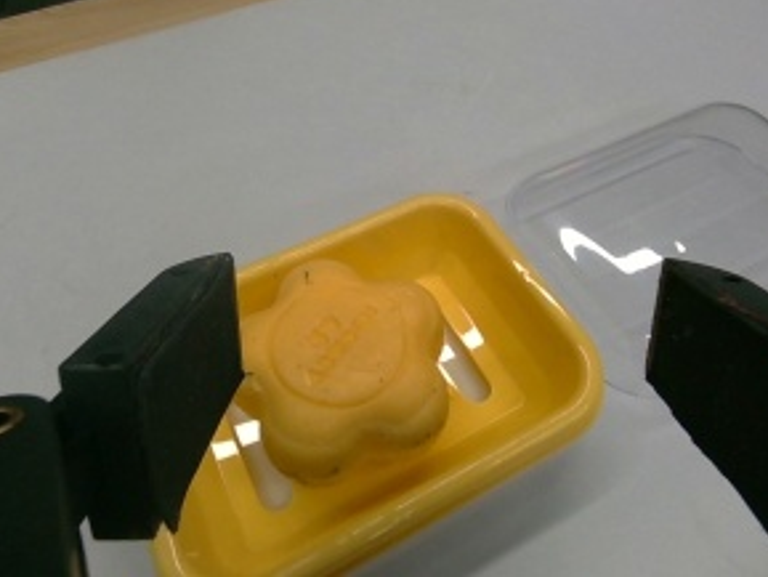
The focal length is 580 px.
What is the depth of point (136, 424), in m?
0.065
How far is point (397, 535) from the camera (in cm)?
14.1
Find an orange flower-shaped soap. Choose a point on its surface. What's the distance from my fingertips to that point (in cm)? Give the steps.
Where the fingertips would meet: at (437, 296), depth ≈ 11.4 cm
Orange flower-shaped soap: at (349, 365), depth ≈ 15.2 cm
Ahead = object depth - fingertip depth = 15.2 - 11.4 = 3.8 cm
Right of the fingertips ≈ -2.0 cm
Down from the fingertips ≈ 2.1 cm
Straight-line distance = sqrt(ahead^2 + right^2 + down^2) = sqrt(3.8^2 + (-2.0)^2 + 2.1^2) = 4.8 cm
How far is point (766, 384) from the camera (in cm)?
7.2
